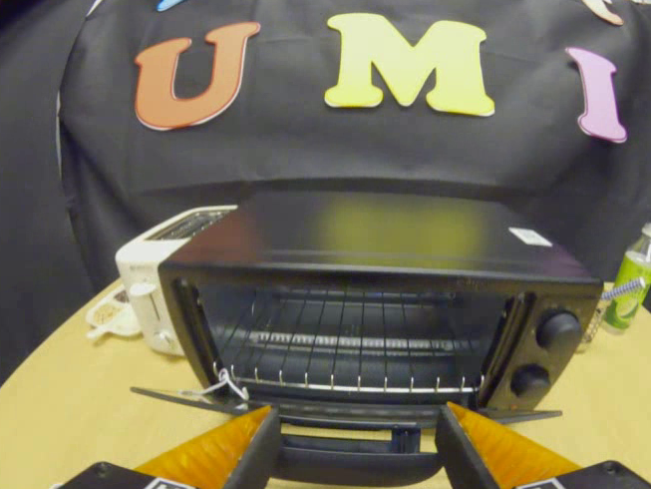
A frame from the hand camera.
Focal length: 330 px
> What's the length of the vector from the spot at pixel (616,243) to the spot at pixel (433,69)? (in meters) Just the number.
0.641
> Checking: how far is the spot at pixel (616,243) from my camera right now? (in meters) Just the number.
0.578
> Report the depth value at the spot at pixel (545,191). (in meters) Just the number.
0.574
